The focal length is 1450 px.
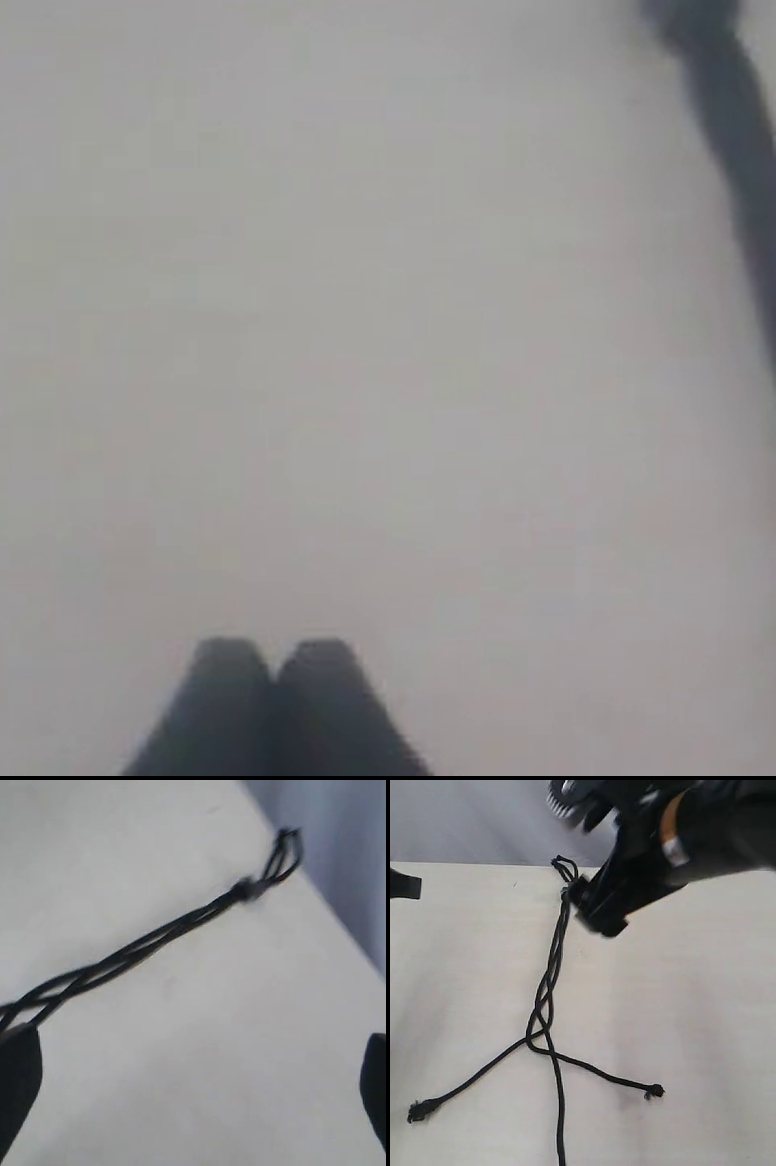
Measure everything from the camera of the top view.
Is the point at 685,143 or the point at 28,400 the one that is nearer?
the point at 28,400

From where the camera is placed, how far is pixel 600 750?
1.142 feet

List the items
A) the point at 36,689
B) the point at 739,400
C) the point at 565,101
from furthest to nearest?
the point at 565,101 > the point at 739,400 > the point at 36,689

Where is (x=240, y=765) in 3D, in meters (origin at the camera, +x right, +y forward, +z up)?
(-0.009, 0.093, -0.024)

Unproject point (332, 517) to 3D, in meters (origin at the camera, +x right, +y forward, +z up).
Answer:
(-0.015, 0.378, -0.034)

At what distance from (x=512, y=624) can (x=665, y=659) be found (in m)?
0.038

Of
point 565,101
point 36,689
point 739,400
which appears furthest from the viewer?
point 565,101

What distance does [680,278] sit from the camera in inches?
17.02

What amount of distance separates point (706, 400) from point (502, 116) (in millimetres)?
119

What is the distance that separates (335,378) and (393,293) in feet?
0.117

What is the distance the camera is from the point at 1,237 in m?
0.425

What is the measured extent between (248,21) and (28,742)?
10.08 inches

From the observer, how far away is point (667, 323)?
0.423 m

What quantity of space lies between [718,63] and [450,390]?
148 millimetres

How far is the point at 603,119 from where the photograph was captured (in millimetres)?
469

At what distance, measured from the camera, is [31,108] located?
456 millimetres

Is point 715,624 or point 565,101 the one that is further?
point 565,101

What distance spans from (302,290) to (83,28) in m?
0.132

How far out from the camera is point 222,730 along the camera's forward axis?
0.319ft

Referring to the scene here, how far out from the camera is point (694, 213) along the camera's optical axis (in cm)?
44.8

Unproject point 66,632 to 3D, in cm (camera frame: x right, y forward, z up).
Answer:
(-7.9, 35.4, -6.1)

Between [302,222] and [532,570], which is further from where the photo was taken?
[302,222]

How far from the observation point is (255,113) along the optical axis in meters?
0.461
